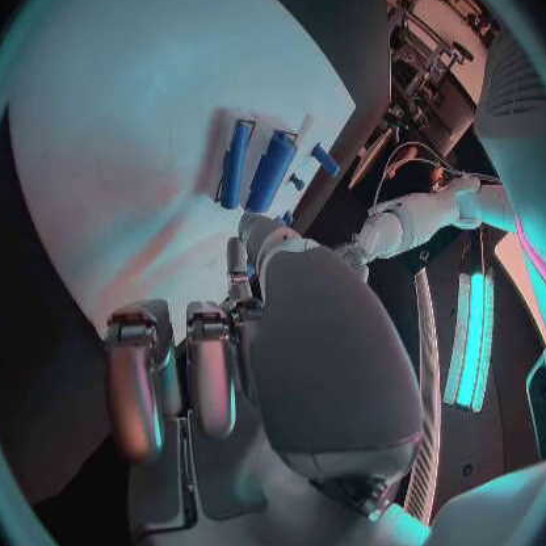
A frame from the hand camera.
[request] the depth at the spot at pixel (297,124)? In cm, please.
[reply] 16.1 cm
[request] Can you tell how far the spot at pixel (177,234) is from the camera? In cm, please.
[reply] 13.4 cm
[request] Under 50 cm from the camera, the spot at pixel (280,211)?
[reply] Yes
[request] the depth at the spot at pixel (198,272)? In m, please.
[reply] 0.208 m
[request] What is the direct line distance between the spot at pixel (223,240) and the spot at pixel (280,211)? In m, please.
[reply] 0.130 m
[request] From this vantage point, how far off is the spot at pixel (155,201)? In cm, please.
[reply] 9.5 cm
